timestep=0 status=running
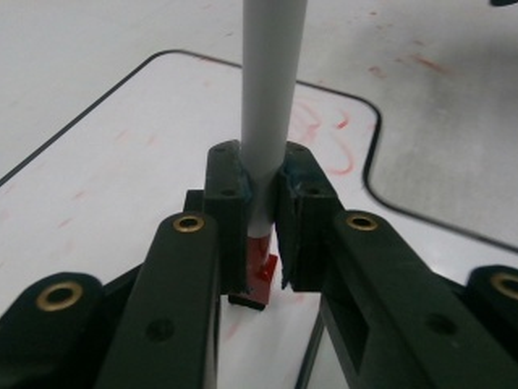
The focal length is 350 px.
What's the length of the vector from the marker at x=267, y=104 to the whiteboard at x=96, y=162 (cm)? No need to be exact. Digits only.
13
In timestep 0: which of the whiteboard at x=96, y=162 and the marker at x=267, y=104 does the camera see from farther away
whiteboard
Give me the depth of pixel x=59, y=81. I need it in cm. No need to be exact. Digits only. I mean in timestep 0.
22
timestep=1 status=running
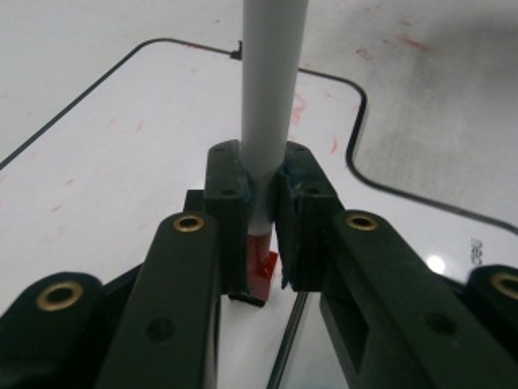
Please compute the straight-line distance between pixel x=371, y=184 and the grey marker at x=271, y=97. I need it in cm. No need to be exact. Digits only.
11
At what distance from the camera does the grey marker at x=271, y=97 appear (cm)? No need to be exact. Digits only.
8
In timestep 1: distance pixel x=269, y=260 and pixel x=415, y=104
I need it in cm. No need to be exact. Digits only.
16
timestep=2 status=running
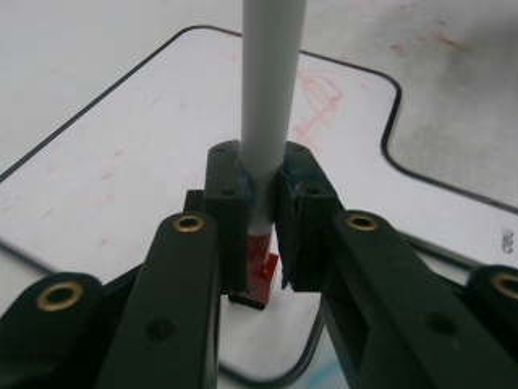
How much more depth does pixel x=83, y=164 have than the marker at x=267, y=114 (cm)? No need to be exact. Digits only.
9
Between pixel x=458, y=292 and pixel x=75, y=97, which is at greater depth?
pixel x=75, y=97
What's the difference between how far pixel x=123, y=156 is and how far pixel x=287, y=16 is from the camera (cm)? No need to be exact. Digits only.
10
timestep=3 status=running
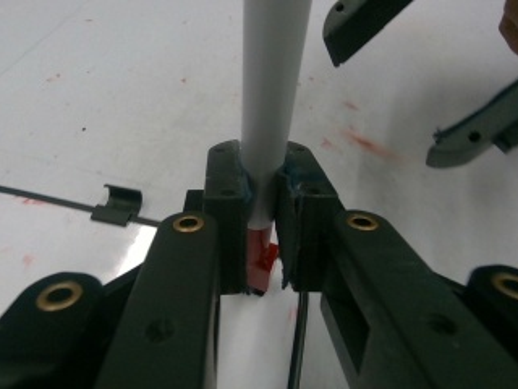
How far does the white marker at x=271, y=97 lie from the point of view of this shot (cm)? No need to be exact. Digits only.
8
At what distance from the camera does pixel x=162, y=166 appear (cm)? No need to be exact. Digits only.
17
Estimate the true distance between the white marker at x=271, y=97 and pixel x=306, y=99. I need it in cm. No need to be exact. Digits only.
14
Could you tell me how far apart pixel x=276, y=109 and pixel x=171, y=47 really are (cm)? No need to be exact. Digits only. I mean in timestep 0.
21
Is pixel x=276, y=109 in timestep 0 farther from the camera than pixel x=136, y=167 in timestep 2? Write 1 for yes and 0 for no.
0
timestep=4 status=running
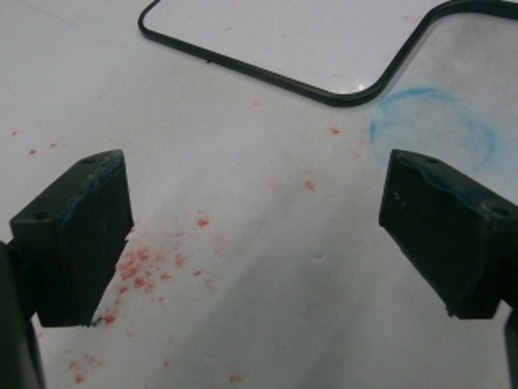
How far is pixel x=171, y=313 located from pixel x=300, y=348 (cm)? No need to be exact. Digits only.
5
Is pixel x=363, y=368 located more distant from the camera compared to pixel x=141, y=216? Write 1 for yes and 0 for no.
0
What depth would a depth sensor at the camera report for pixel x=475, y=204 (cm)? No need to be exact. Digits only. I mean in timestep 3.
17
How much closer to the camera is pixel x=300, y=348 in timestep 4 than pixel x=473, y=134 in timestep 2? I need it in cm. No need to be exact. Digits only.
9
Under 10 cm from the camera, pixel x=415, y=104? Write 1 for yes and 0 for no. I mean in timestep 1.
0
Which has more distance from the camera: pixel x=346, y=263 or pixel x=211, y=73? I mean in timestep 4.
pixel x=211, y=73
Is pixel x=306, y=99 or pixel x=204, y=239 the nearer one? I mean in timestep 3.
pixel x=204, y=239
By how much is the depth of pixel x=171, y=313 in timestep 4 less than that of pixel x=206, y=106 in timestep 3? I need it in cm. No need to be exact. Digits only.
8
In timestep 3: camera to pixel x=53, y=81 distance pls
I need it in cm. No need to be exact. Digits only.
21
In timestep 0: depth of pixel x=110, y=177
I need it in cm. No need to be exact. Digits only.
17
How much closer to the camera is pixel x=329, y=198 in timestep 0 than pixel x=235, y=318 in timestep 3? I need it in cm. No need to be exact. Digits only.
5
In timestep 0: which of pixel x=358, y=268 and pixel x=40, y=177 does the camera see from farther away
pixel x=40, y=177
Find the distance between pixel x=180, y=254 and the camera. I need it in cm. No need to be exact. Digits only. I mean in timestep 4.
14
